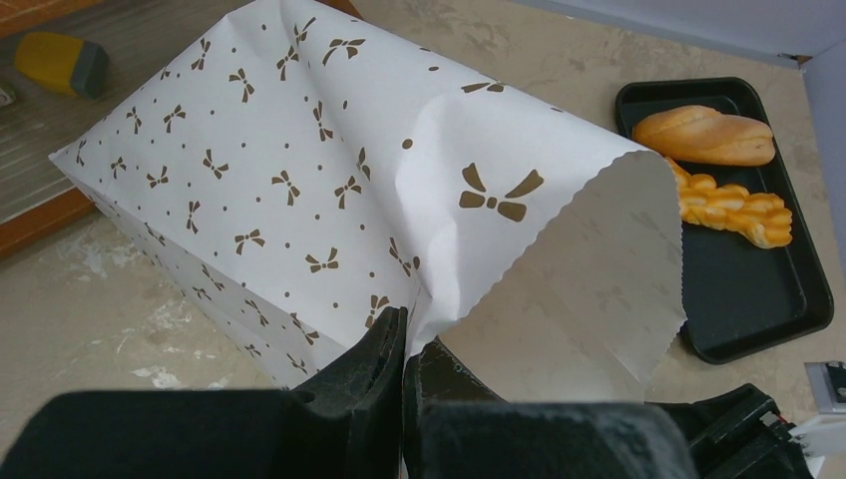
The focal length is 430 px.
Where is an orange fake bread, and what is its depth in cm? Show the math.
Location: (697, 135)
Opposite edges: (702, 163), (706, 107)
Apparent size = √((706 − 702)² + (163 − 107)²) = 56 px
Real size ≈ 6.6 cm
Depth = focal length × real size ÷ apparent size = 430 × 6.6 ÷ 56 = 50.7 cm
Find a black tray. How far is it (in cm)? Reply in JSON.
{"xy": [756, 293], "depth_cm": 53.7}
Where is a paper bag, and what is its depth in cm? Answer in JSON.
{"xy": [330, 175], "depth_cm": 21.4}
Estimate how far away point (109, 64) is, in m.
0.383
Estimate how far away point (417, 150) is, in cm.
15.4
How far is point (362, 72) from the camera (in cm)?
18.1
